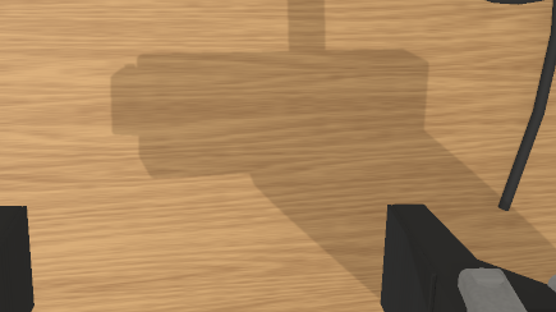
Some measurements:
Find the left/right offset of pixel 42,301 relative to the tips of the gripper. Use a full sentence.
Laterally, pixel 42,301 lies away from the gripper tips by 9.3 cm left.
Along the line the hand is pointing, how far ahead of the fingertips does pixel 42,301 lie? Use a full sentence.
The approach-axis offset between the TCP and pixel 42,301 is 19.7 cm.
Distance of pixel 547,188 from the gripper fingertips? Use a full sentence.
Right now, pixel 547,188 is 34.7 cm from the gripper tips.
